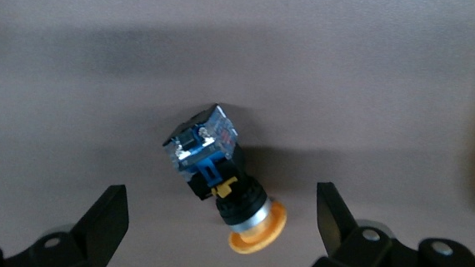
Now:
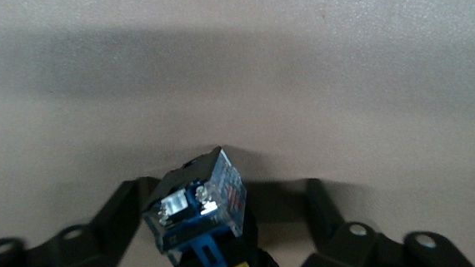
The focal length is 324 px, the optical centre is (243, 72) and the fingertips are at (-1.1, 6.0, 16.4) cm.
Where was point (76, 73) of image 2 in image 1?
[110, 55]
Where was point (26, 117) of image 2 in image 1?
[75, 89]
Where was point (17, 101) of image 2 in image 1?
[68, 77]
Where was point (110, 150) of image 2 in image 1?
[137, 110]
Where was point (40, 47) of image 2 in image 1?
[83, 37]
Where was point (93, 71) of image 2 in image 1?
[122, 52]
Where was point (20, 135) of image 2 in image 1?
[72, 102]
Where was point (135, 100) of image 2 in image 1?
[154, 72]
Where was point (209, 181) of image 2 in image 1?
[207, 122]
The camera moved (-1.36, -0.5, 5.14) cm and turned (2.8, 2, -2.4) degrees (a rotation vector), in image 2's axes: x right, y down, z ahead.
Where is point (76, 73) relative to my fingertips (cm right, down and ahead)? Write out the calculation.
In image 1: (110, 55)
Lens distortion: small
With the camera's turn undone = (110, 55) rotated by (-2.8, -2, 2.4) degrees = (97, 65)
Parallax in x = 97 - 76 = 21 px
Pixels from centre = 97 - 243 = -146 px
Depth = (focal length * move right - pixels from centre * move ahead) / parallax = (324 * (-1.36) - (-146) * 5.14) / 21 = (-440.64 - (-750.44)) / 21 = 309.8 / 21 = 14.8 cm
Right of the camera = (x - centre x) * depth / focal length = (76 - 243) * 14.8 / 324 = -7.6 cm
Down from the camera = (y - centre y) * depth / focal length = (73 - 72) * 14.8 / 324 = 0.0 cm
From the fingertips = (right, down, depth) - fingertips = (-7.6, 0.0, 14.8) - (-1.1, 6.0, 16.4) = (-6.5, -6.0, -1.6) cm
Between the fingers? no
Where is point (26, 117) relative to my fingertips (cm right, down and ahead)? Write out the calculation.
In image 1: (75, 89)
Lens distortion: small
With the camera's turn undone = (75, 89) rotated by (-2.8, -2, 2.4) degrees = (59, 98)
Parallax in x = 59 - 26 = 33 px
Pixels from centre = 59 - 243 = -184 px
Depth = (focal length * move right - pixels from centre * move ahead) / parallax = (324 * (-1.36) - (-184) * 5.14) / 33 = (-440.64 - (-945.76)) / 33 = 505.12 / 33 = 15.3 cm
Right of the camera: about -10.4 cm
Down from the camera: about 2.2 cm
From the fingertips = (right, down, depth) - fingertips = (-10.4, 2.2, 15.3) - (-1.1, 6.0, 16.4) = (-9.3, -3.8, -1.1) cm
Between the fingers? no
